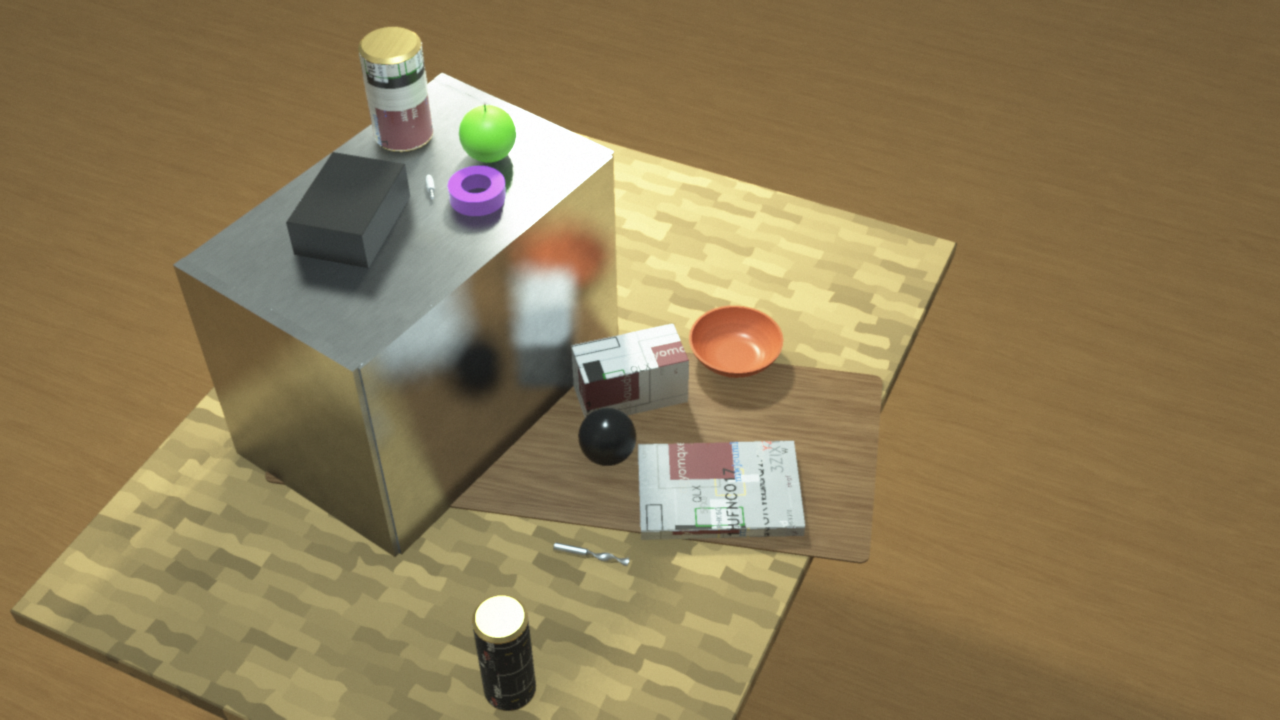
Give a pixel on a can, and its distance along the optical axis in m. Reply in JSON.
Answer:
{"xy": [504, 652], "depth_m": 1.323}

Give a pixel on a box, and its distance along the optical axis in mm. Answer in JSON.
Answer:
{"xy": [631, 371], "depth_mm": 1620}

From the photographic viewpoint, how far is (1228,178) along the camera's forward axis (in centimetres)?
320.1

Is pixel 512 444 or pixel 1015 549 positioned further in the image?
pixel 1015 549

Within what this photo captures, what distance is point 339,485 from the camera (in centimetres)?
150.8

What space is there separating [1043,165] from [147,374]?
2018 millimetres

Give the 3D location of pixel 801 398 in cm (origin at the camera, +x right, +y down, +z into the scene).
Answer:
(19.4, 4.6, 168.7)

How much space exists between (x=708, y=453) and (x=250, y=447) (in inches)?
20.55

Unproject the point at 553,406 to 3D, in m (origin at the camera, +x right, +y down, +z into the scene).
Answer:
(-0.103, 0.056, 1.682)

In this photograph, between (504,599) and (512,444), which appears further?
(512,444)

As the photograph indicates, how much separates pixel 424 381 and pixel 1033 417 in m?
1.619

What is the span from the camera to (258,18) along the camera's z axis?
367.9cm

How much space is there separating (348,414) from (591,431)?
30.4 centimetres

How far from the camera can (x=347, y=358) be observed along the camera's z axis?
4.367 ft

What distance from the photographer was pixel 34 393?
9.101 feet

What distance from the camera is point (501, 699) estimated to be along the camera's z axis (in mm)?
1386

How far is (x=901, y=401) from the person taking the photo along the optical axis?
2.742 meters

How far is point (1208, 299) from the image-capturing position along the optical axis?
9.617 feet

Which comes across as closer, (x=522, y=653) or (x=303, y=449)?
(x=522, y=653)
